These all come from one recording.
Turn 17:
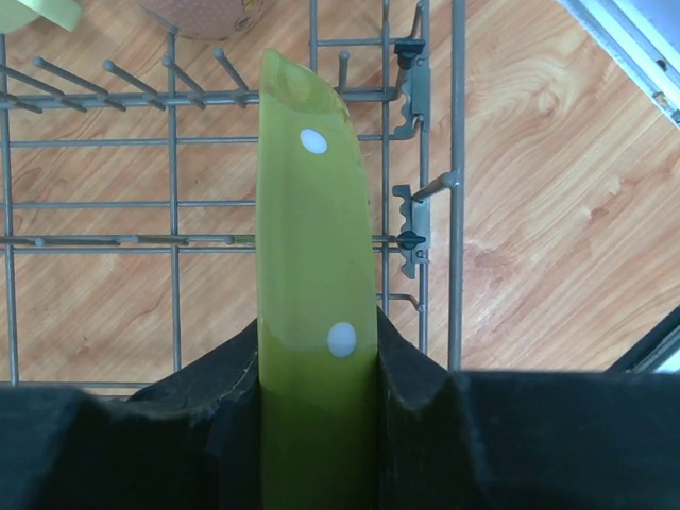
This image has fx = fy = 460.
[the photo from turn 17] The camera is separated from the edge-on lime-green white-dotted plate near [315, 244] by 9 centimetres.
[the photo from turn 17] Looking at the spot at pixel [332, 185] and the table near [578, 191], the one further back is the table near [578, 191].
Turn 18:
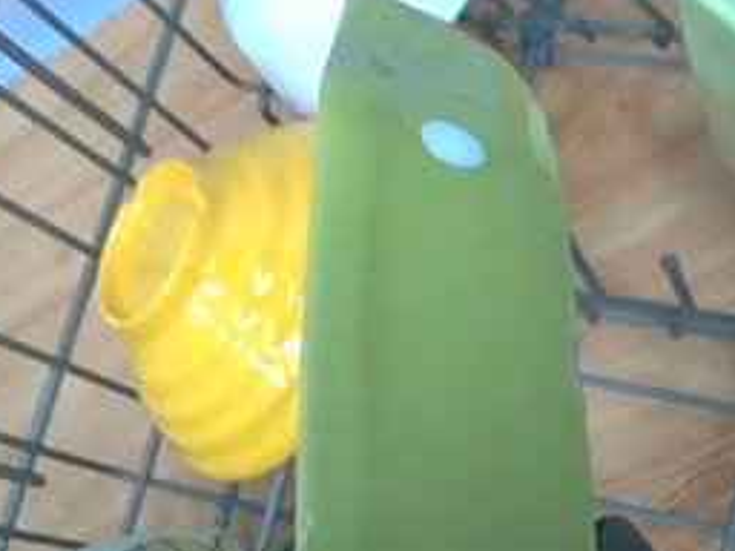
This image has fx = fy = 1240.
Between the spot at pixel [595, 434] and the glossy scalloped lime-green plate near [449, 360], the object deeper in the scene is the spot at pixel [595, 434].
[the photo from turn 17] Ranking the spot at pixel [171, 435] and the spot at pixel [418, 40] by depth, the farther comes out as the spot at pixel [418, 40].
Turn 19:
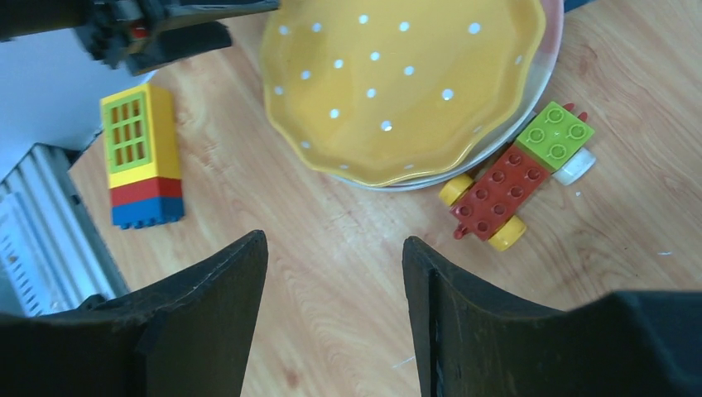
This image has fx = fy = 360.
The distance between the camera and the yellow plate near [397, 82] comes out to 25 centimetres.
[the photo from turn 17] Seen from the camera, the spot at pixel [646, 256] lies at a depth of 31 centimetres.
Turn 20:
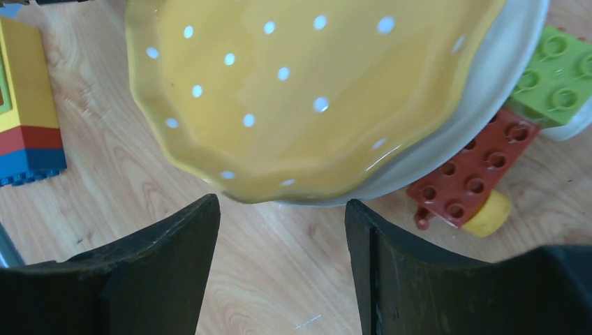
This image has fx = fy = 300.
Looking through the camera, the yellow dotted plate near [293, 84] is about 16 centimetres away.
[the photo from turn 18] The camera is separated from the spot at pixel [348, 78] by 13 centimetres.
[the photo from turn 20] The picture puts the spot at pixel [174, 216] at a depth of 11 centimetres.
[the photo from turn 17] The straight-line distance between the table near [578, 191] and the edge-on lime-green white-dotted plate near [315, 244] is 28 centimetres.
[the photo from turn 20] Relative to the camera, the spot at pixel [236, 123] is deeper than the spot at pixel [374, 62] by 3 centimetres.
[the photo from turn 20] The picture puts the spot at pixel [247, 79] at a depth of 17 centimetres.
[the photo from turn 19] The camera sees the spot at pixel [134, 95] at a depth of 35 centimetres.
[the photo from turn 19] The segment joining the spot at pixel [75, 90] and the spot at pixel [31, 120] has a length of 6 centimetres.
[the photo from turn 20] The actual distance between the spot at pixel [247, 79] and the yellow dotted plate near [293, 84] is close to 3 centimetres.
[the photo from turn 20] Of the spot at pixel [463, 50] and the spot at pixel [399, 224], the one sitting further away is the spot at pixel [399, 224].
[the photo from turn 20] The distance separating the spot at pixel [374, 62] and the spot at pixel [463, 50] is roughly 4 centimetres.
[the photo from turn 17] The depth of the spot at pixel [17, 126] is 32 centimetres.
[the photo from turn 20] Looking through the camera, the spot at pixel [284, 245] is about 22 centimetres away.
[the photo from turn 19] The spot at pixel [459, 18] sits 23 centimetres from the camera.
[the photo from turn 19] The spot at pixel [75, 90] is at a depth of 42 centimetres.
